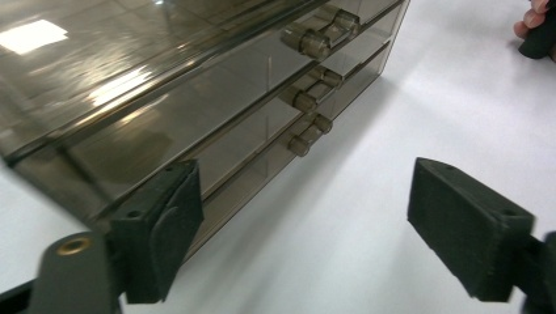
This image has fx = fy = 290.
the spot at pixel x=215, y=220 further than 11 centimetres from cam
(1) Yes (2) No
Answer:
1
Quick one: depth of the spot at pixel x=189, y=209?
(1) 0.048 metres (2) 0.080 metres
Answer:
2
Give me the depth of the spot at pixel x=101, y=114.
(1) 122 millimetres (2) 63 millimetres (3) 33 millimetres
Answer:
2
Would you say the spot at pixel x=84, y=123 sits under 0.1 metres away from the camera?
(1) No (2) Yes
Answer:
2
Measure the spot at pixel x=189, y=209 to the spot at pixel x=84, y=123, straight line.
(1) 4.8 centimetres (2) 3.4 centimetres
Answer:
2
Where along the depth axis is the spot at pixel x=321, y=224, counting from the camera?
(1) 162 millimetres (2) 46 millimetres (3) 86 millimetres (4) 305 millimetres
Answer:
1
